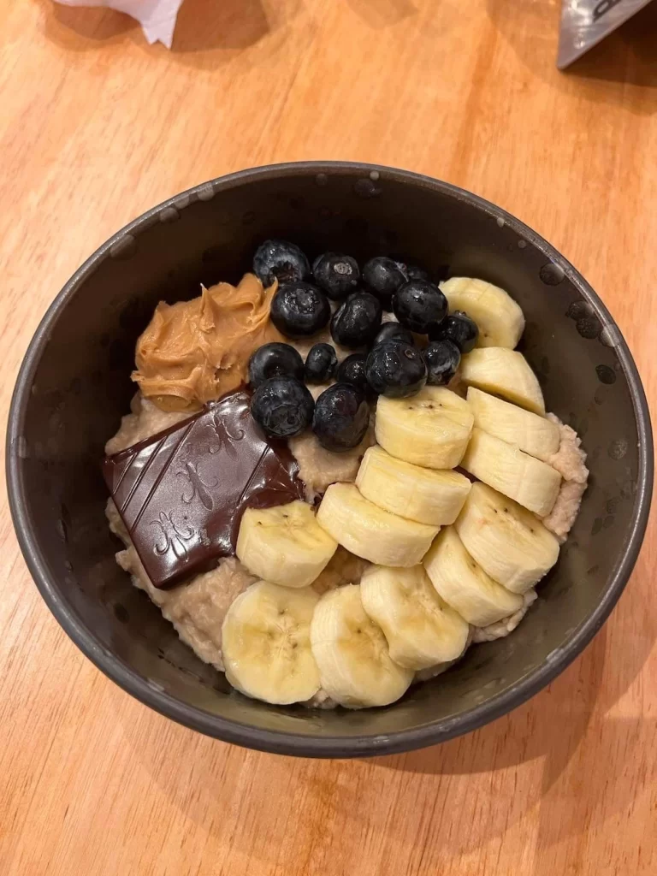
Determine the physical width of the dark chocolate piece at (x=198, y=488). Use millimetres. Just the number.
43
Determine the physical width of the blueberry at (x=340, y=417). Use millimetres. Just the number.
17
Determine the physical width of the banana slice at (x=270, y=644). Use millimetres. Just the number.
29
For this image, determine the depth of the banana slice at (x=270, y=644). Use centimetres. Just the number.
21.5
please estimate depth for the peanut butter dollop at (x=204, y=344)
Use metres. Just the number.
0.240
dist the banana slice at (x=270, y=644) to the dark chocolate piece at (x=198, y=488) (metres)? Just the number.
0.044
